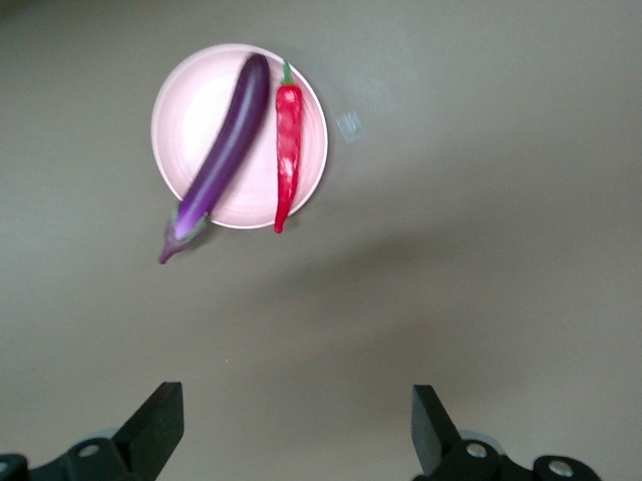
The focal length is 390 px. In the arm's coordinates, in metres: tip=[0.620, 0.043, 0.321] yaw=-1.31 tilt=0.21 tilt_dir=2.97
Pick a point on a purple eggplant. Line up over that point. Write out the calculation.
Purple eggplant: at (248, 105)
Where the gripper would land: (339, 222)
Gap right in the picture ~ -0.092 m
Gap up in the picture ~ 0.134 m
Picture right, in the arm's axes = (cos(yaw), sin(yaw)) = (cos(-1.31), sin(-1.31)) = (0.258, -0.966)
Picture up, in the arm's axes = (-sin(yaw), cos(yaw)) = (0.966, 0.258)
Move = gap right * picture right + gap up * picture up = -0.092 * (0.258, -0.966) + 0.134 * (0.966, 0.258) = (0.106, 0.123) m
Target = tip + move = (0.620, 0.043) + (0.106, 0.123) = (0.726, 0.166) m
Length of the move = sqrt(0.106**2 + 0.123**2) = 0.162 m
Lined up before the move (within 0.02 m)? 0.162 >= 0.02, so no
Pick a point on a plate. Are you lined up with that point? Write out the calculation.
Plate: at (193, 100)
Where the gripper would land: (339, 222)
Gap right in the picture ~ -0.166 m
Gap up in the picture ~ 0.144 m
Picture right, in the arm's axes = (cos(yaw), sin(yaw)) = (cos(-1.31), sin(-1.31)) = (0.258, -0.966)
Picture up, in the arm's axes = (-sin(yaw), cos(yaw)) = (0.966, 0.258)
Move = gap right * picture right + gap up * picture up = -0.166 * (0.258, -0.966) + 0.144 * (0.966, 0.258) = (0.096, 0.198) m
Target = tip + move = (0.620, 0.043) + (0.096, 0.198) = (0.716, 0.241) m
Length of the move = sqrt(0.096**2 + 0.198**2) = 0.220 m
Lined up (within 0.02 m)? 0.220 >= 0.02, so no
